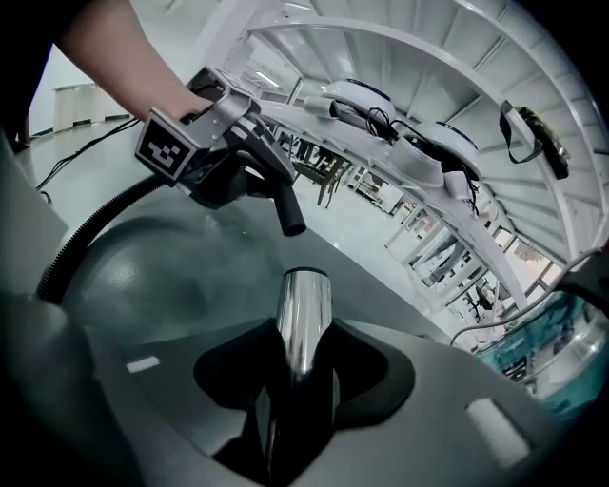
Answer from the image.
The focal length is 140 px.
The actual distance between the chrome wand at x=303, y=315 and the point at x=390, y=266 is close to 38.5 inches.
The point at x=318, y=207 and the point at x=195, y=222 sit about 37.7 inches from each other.
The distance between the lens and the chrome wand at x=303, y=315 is 3.7 inches.
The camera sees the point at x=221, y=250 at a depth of 10.0 inches.
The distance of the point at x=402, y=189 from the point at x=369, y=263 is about 20.3 inches.
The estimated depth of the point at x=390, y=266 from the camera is 34.6 inches.
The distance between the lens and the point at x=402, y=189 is 29.9 inches.
